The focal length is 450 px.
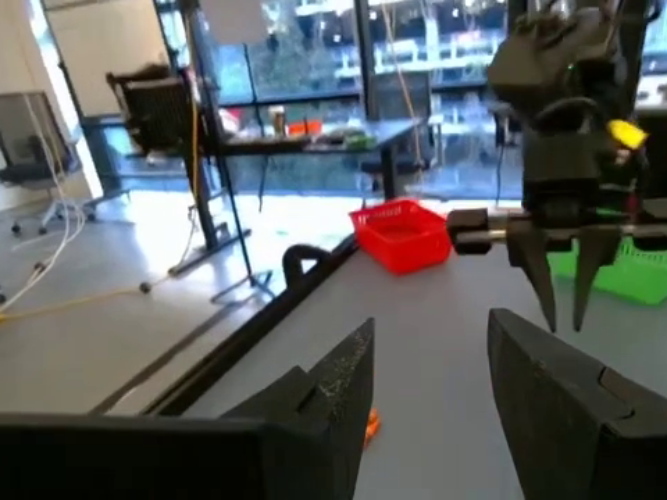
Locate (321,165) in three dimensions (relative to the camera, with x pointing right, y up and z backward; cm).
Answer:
(-8.3, 66.9, -361.9)

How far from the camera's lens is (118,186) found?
4.059 m

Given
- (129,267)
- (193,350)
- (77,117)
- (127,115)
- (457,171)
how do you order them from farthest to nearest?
(77,117) > (457,171) > (129,267) > (127,115) > (193,350)

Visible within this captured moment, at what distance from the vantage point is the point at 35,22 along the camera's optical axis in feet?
12.042

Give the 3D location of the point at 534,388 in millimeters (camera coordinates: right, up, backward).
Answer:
(34, -24, -73)

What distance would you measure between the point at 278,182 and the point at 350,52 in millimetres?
1175

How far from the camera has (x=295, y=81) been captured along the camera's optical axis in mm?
3486

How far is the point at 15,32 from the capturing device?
3.713 meters

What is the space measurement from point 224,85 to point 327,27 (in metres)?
0.929

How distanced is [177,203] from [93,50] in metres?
1.289

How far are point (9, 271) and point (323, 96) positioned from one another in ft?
8.162

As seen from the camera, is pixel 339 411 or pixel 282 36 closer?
pixel 339 411

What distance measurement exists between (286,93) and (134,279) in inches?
69.37

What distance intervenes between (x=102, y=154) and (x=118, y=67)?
2.490ft

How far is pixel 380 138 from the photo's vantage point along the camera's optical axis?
208.6 centimetres

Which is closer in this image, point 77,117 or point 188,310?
point 188,310

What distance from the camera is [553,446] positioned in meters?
0.067

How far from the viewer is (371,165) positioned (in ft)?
9.870

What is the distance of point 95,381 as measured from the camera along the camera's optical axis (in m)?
1.946

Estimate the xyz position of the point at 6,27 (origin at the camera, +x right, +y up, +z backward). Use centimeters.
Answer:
(-245.8, 168.9, -367.3)

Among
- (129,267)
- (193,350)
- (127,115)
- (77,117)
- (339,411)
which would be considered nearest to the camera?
(339,411)

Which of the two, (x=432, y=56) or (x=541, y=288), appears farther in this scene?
(x=432, y=56)

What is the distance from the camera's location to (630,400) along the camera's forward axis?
58 millimetres
